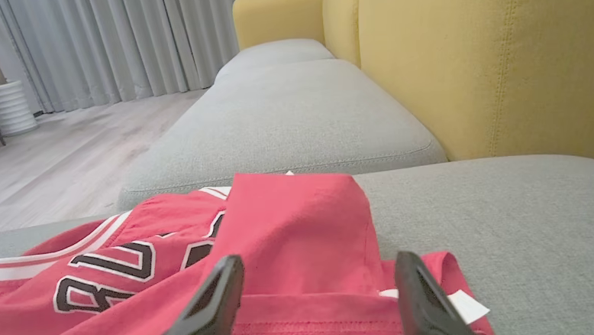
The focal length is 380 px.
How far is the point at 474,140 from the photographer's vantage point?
583 mm

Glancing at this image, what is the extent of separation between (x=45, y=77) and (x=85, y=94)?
0.343 metres

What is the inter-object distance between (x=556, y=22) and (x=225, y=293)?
0.561 metres

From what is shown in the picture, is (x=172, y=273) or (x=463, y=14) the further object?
(x=463, y=14)

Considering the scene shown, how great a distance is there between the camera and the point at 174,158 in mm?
656

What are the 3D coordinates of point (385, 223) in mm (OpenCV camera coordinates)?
(74, 46, 306)

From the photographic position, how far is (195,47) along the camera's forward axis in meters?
3.550

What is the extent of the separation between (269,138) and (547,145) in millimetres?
427

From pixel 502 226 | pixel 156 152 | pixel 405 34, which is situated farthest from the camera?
pixel 405 34

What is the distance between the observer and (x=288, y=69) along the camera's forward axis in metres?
1.336

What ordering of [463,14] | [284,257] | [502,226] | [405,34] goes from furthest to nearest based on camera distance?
1. [405,34]
2. [463,14]
3. [502,226]
4. [284,257]

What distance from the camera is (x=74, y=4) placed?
11.200 feet

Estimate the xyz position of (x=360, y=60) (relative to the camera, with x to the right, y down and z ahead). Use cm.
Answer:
(25.4, -41.7, 157.7)

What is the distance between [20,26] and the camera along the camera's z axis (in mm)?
3453

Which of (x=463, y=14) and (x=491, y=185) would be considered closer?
(x=491, y=185)

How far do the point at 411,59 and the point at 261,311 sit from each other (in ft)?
2.601

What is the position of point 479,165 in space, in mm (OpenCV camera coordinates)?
(208, -2, 427)

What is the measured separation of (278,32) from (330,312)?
2751 millimetres

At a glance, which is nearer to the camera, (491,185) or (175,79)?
(491,185)

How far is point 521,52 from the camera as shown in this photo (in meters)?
0.505

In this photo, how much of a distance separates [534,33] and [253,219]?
473 millimetres

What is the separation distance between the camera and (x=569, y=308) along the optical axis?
0.643ft

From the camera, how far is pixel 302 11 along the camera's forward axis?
264.9cm
